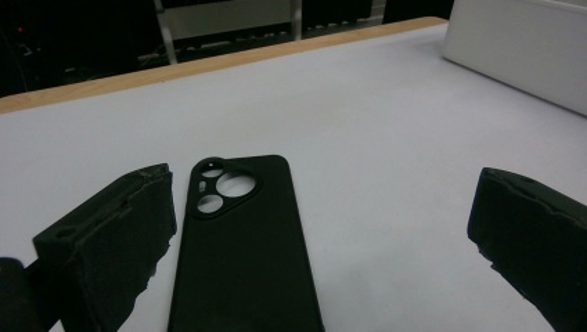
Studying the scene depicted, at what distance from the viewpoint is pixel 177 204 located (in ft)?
0.730

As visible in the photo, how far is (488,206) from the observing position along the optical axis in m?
0.082

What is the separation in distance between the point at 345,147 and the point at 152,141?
178mm

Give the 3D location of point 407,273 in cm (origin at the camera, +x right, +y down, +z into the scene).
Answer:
(6.9, 6.5, 18.2)

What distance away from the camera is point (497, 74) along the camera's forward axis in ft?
1.214

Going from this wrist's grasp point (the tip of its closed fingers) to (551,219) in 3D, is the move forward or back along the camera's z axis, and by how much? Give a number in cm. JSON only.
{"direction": "back", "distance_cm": 4.8}

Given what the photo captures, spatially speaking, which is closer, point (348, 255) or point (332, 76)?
point (348, 255)

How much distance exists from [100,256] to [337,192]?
185 millimetres

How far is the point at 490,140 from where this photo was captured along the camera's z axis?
0.937ft

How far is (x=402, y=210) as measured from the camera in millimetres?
219

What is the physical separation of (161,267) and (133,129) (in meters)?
0.165

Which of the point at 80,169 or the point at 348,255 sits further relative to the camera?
the point at 80,169

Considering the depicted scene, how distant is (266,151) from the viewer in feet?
0.884

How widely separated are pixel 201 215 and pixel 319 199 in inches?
3.35

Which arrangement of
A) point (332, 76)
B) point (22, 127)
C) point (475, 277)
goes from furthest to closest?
1. point (332, 76)
2. point (22, 127)
3. point (475, 277)

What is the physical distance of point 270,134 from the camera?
0.289 m

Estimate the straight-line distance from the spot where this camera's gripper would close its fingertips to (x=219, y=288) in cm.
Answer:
9.2

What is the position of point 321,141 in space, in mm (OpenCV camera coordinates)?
(26, -23, 281)

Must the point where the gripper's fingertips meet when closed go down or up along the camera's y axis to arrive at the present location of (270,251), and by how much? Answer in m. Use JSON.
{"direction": "down", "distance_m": 0.044}

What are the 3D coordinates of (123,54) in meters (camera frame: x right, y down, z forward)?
(-0.851, -0.562, 1.497)

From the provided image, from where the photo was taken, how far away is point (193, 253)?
0.181 metres

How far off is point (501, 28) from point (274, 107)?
0.921 feet

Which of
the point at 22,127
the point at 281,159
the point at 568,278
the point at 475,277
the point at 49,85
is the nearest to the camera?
the point at 568,278

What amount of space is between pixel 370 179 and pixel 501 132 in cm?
16.0

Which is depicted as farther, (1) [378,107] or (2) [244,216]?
(1) [378,107]

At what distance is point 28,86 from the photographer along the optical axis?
1118 millimetres

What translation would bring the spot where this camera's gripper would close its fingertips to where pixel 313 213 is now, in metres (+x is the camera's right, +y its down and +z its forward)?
(0.005, 0.026, 0.103)
